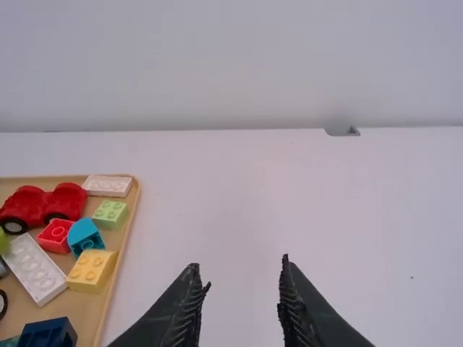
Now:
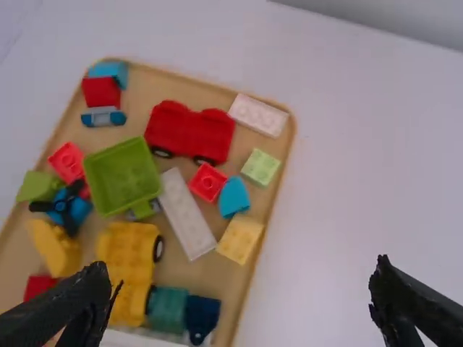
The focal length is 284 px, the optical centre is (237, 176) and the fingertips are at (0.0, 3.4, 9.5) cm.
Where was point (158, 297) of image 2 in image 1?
out of view
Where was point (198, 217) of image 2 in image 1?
[48, 264]
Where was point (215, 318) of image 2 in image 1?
[61, 333]
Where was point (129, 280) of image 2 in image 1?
out of view
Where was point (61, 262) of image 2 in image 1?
out of view
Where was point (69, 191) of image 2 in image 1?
out of view
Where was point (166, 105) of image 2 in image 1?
[21, 189]
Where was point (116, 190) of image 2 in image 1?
out of view
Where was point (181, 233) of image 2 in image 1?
[26, 282]
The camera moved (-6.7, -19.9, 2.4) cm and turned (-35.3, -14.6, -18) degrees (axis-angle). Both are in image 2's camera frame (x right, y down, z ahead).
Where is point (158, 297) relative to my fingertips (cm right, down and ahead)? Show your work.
In image 1: out of view, so can't triangulate
Depth by eye ≈ 26.9 cm
Right of the camera ≈ -7.6 cm
Down from the camera ≈ 11.6 cm
Offset = (right, down, depth) - fingertips = (-7.6, 11.6, 26.9) - (0.0, 3.4, 9.5) = (-7.6, 8.2, 17.4) cm
Would the fingertips close on that exact spot? no
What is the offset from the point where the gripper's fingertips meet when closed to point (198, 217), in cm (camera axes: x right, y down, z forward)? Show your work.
In image 1: (48, 264)
Lens distortion: small
Corrected for the turn = (48, 264) rotated by (35.3, 14.6, 18) degrees = (143, 36)
Disparity in y = 36 - 217 = -181 px
Pixels from centre = 36 - 176 = -140 px
Depth = (focal length * move down - pixels from centre * move ahead) / disparity = (284 * (-19.9) - (-140) * 2.4) / (-181) = (-5651.6 - (-336)) / (-181) = -5315.6 / (-181) = 29.4 cm
Right of the camera = (x - centre x) * depth / focal length = (198 - 237) * 29.4 / 284 = -4.0 cm
Down from the camera = (y - centre y) * depth / focal length = (217 - 176) * 29.4 / 284 = 4.2 cm
Offset = (right, down, depth) - fingertips = (-4.0, 4.2, 29.4) - (0.0, 3.4, 9.5) = (-4.0, 0.8, 19.9) cm
Would the fingertips close on that exact spot? no
